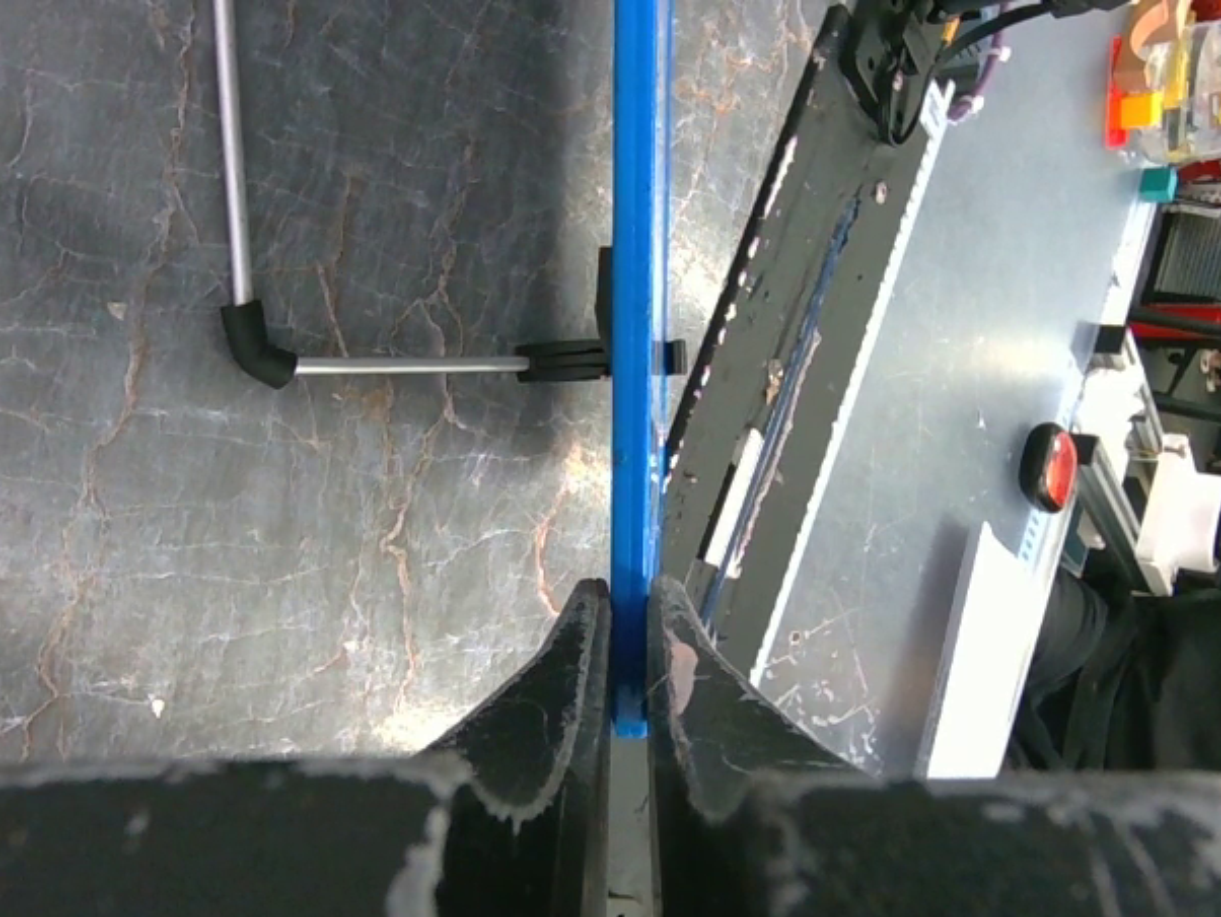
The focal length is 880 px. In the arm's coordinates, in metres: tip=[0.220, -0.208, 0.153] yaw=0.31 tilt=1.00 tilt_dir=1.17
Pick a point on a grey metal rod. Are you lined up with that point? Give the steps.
Grey metal rod: at (230, 49)
Going straight down, the gripper lands at: (262, 490)
Offset right in the picture ≈ 0.000 m
Offset up in the picture ≈ 0.117 m
Picture right, in the arm's axes = (cos(yaw), sin(yaw)) = (cos(0.31), sin(0.31)) = (0.952, 0.305)
Picture up, in the arm's axes = (-sin(yaw), cos(yaw)) = (-0.305, 0.952)
Move = offset right * picture right + offset up * picture up = 0.000 * (0.952, 0.305) + 0.117 * (-0.305, 0.952) = (-0.036, 0.111) m
Target = tip + move = (0.220, -0.208) + (-0.036, 0.111) = (0.184, -0.097) m
Length of the move = sqrt((-0.036)^2 + 0.111^2) = 0.117 m
Lined up (within 0.02 m)? 0.117 >= 0.02, so no
